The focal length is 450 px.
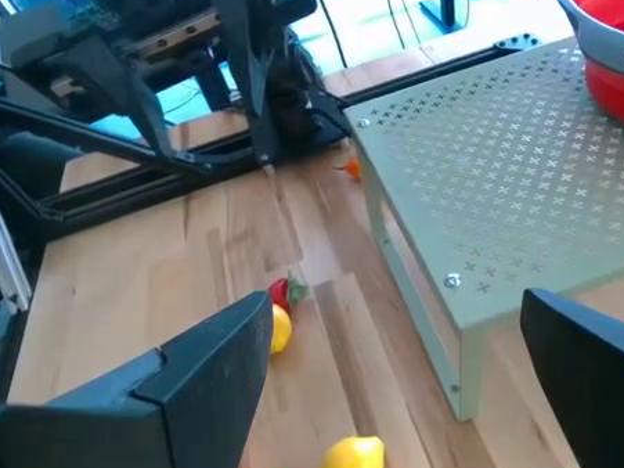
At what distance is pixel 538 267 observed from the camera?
0.236 metres

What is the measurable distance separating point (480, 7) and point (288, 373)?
277.7 centimetres

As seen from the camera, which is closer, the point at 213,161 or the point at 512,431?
the point at 512,431

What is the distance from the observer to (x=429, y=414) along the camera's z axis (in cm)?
34.6

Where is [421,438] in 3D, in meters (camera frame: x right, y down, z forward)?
(0.084, 0.156, 0.337)

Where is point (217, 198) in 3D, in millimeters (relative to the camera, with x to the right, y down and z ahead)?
(-119, -46, 596)

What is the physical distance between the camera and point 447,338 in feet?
1.254

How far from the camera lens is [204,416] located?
72 mm

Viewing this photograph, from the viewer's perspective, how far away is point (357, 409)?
0.366 meters

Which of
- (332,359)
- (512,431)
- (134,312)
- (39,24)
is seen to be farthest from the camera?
(134,312)

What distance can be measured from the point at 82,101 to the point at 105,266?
297 mm

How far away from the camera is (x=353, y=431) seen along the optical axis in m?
0.355

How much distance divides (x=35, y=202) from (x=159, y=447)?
2.090 ft

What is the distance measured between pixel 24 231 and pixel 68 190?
103 millimetres

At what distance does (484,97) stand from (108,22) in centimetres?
26.9

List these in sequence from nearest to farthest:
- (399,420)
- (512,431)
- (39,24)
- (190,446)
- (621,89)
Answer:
(190,446) → (621,89) → (39,24) → (512,431) → (399,420)

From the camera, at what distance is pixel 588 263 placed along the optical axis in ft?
0.750

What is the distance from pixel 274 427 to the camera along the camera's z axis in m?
0.375

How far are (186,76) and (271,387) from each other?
0.858ft

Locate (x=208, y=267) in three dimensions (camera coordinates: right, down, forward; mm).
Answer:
(-114, 38, 518)

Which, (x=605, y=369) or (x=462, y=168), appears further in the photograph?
(x=462, y=168)

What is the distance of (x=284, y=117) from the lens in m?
0.583

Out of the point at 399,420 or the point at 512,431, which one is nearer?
the point at 512,431
